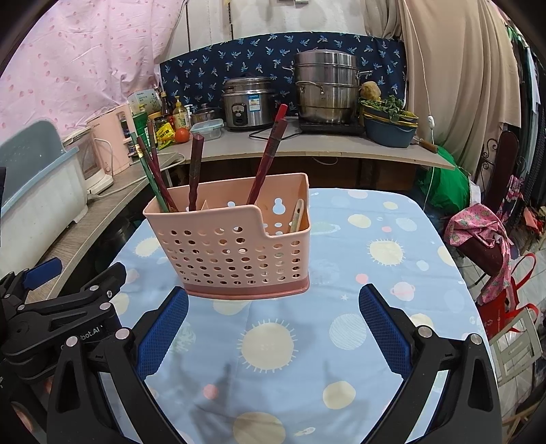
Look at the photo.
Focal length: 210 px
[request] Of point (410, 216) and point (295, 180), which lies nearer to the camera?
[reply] point (295, 180)
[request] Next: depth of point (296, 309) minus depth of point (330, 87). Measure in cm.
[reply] about -40.0 cm
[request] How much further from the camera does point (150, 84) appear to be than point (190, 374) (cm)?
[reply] about 69.5 cm
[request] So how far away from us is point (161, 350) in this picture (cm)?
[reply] about 7.4 cm
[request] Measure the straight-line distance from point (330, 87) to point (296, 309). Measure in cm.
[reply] about 78.1 cm
